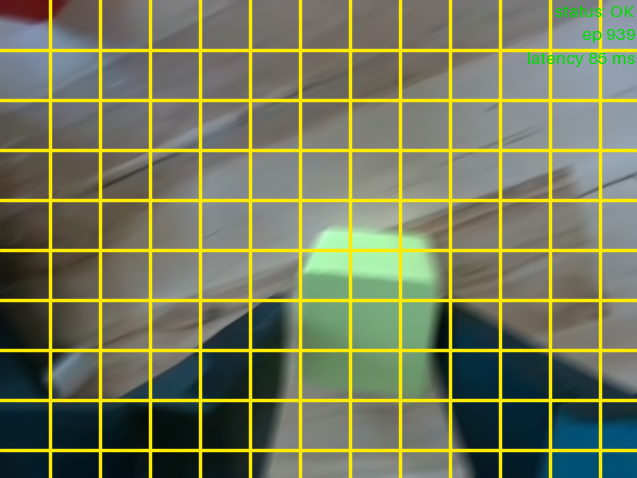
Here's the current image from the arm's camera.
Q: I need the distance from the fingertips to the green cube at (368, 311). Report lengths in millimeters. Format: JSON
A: {"value_mm": 19}
